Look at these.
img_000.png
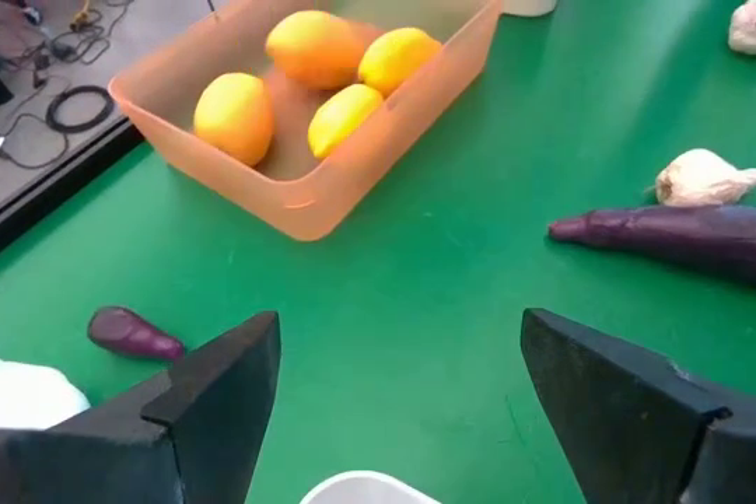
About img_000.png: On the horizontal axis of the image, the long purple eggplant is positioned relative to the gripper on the right.
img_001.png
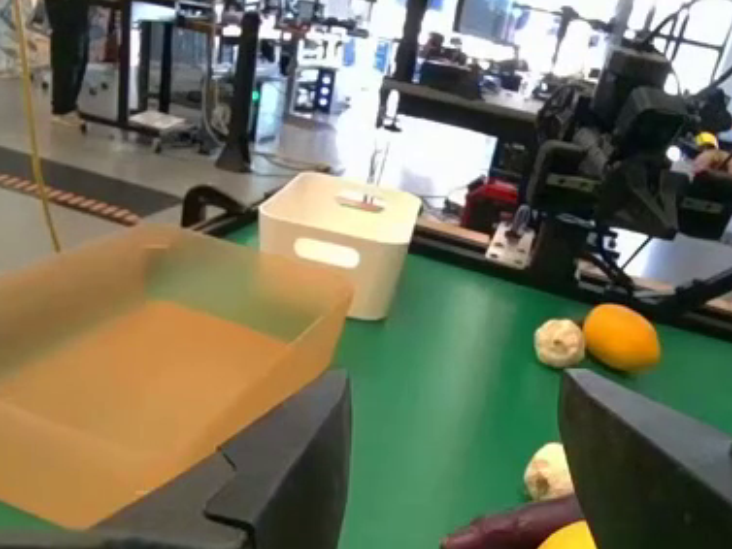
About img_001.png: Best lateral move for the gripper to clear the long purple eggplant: left.
